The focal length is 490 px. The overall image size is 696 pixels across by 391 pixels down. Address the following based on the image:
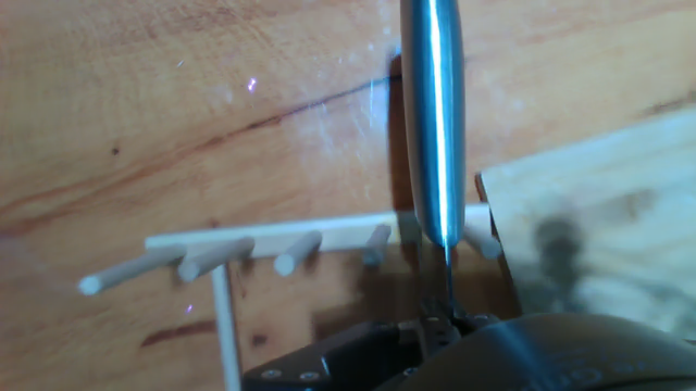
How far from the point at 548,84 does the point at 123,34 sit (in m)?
0.270

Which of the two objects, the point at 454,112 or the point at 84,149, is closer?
the point at 454,112

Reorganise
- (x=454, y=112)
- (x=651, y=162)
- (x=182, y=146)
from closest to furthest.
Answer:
(x=454, y=112) < (x=651, y=162) < (x=182, y=146)

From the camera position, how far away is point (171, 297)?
1.072 feet

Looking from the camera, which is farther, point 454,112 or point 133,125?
point 133,125

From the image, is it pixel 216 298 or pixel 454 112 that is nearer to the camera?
pixel 454 112

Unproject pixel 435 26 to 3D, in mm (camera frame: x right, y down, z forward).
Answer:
(29, -63, 180)

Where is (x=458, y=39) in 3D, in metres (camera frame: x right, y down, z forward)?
(0.039, -0.059, 0.185)

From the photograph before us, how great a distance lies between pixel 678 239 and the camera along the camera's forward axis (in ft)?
0.944

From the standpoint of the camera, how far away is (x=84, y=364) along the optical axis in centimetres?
33.4

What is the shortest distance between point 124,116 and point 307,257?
0.150m

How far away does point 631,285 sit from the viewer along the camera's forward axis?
11.47 inches

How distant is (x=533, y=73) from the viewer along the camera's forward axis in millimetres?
304

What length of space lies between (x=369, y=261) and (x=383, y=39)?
141 millimetres

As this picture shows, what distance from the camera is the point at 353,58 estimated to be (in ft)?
1.015

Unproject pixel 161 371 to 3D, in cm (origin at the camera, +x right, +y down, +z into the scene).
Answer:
(-13.0, 11.7, 33.2)

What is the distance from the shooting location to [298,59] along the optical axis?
0.312 metres

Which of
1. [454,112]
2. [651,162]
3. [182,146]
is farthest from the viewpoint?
[182,146]

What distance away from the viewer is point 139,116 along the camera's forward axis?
0.319 metres

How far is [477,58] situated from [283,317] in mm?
207

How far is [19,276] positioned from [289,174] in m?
0.197

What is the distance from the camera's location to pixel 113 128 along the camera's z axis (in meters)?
0.321

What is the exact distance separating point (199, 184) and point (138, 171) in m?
0.041
